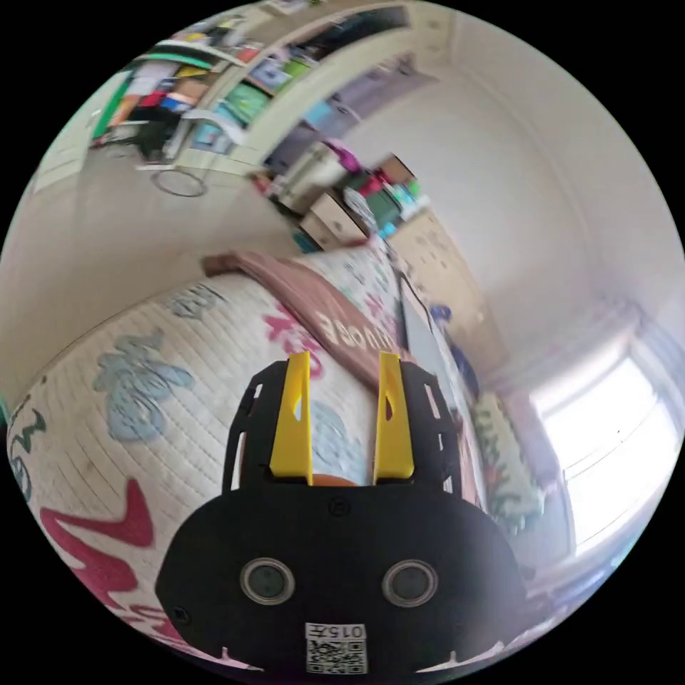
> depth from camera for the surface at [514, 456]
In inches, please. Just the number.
45.5
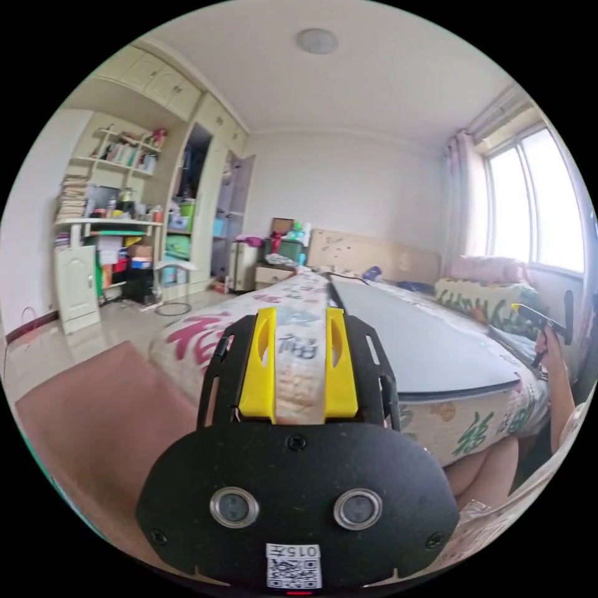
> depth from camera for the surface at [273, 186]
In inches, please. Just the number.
116.8
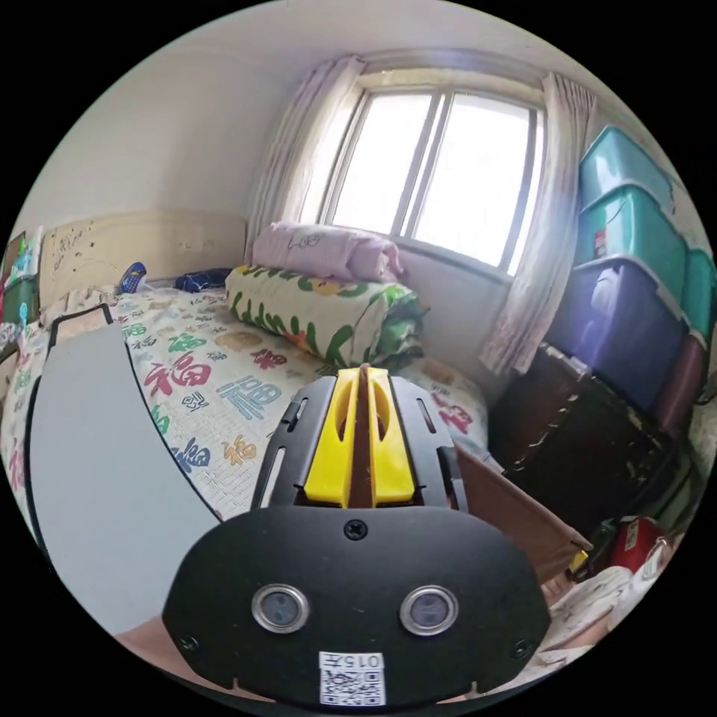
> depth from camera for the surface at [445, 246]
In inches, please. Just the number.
57.8
